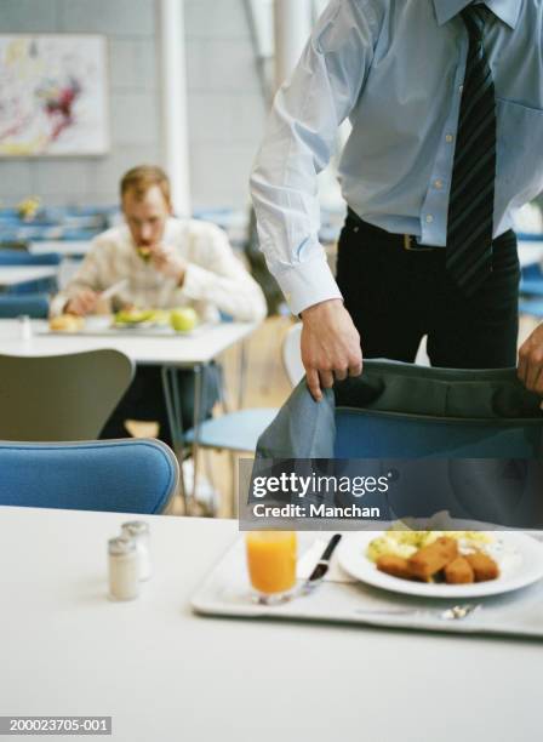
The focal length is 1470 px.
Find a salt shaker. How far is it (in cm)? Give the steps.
Pixel: (123, 569)
Opposite edges: (121, 538), (125, 599)
Span in the image = sqrt((125 - 121)^2 + (599 - 538)^2) = 61 px
Actual span ≈ 8.5 cm
Distance = focal length * actual span / span in the image = 1470 * 8.5 / 61 = 204.8 cm
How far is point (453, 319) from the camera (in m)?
3.010
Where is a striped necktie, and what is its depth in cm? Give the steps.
Pixel: (474, 167)
Opposite edges: (469, 294), (479, 7)
Span in the image = sqrt((479 - 469)^2 + (294 - 7)^2) = 287 px
Actual span ≈ 56.1 cm
Distance = focal length * actual span / span in the image = 1470 * 56.1 / 287 = 287.3 cm
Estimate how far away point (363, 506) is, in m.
1.934
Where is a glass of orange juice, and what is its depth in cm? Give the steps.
Pixel: (272, 564)
Opposite edges: (270, 531), (272, 603)
Span in the image = sqrt((272 - 270)^2 + (603 - 531)^2) = 72 px
Actual span ≈ 9.8 cm
Distance = focal length * actual span / span in the image = 1470 * 9.8 / 72 = 200.1 cm
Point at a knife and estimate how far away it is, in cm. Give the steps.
Pixel: (321, 565)
Opposite edges: (306, 593), (339, 534)
Span in the image = sqrt((339 - 306)^2 + (593 - 534)^2) = 68 px
Actual span ≈ 9.7 cm
Distance = focal length * actual span / span in the image = 1470 * 9.7 / 68 = 209.7 cm
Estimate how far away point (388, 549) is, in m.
2.072
